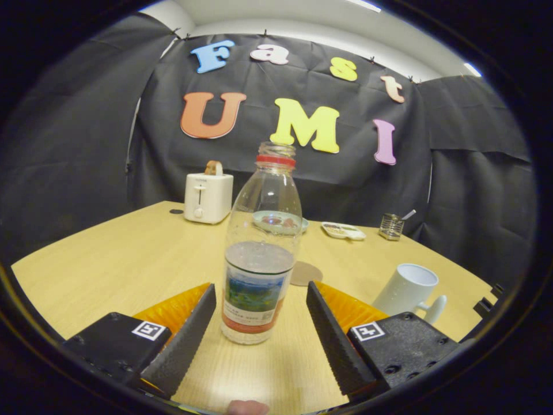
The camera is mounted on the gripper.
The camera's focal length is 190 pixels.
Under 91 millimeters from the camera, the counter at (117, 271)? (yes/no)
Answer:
no
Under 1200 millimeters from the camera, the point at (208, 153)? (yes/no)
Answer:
yes
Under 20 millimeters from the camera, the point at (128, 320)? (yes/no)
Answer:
no
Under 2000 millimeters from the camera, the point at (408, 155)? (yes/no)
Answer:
yes
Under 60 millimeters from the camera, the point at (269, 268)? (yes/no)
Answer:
no
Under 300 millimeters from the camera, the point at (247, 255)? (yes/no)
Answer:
yes
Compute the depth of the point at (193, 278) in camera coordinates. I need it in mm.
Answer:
around 266 millimeters
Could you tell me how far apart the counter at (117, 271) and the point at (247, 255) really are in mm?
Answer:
around 279 millimeters
